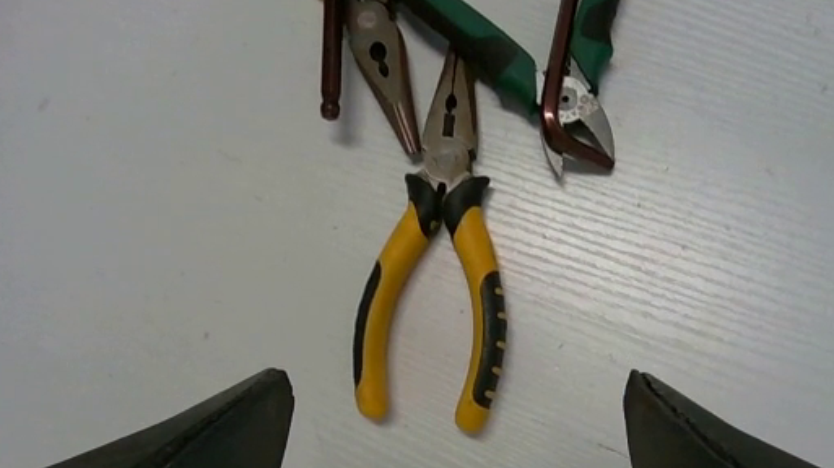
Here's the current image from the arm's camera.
Align with the yellow pliers at pixel <376, 39>: left or right? Answer in a sentence.
To center on the yellow pliers at pixel <376, 39>, the arm must translate left.
What is the remaining forward travel for the fingers to reach the yellow pliers at pixel <376, 39>? A rough figure will do. Answer in a sentence.
The approach-axis offset between the TCP and the yellow pliers at pixel <376, 39> is 0.17 m.
